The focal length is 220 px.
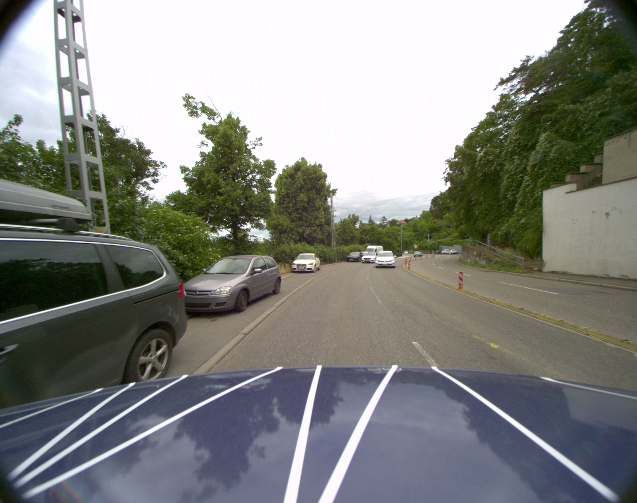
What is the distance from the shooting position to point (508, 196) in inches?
816

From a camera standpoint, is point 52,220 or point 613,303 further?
point 613,303

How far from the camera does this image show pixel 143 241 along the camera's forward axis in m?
5.47

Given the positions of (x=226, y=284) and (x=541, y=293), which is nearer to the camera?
(x=226, y=284)

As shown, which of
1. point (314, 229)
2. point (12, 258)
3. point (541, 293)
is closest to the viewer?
point (12, 258)

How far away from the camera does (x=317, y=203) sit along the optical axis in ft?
93.7

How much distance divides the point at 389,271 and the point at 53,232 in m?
17.3

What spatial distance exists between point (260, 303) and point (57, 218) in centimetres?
549

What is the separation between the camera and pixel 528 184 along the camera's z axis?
18029mm

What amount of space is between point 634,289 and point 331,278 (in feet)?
40.3

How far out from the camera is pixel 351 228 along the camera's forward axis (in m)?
49.4

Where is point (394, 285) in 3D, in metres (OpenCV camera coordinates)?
(3.58, 1.50, 10.76)

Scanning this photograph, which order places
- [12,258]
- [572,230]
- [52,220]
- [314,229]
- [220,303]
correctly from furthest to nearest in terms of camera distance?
[314,229]
[572,230]
[220,303]
[52,220]
[12,258]

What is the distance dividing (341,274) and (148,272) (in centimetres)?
1367

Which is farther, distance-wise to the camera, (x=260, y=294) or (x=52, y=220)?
(x=260, y=294)

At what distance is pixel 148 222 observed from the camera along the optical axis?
7911 millimetres

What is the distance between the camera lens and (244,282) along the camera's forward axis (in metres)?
5.91

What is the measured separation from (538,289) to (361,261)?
893 inches

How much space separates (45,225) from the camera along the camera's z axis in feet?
6.79

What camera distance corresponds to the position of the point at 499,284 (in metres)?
10.7

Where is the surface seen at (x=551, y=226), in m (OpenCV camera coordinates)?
(14.15, -1.70, 13.66)

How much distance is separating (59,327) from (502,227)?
27536mm

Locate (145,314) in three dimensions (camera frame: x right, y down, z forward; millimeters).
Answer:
(-1929, 662, 2469)
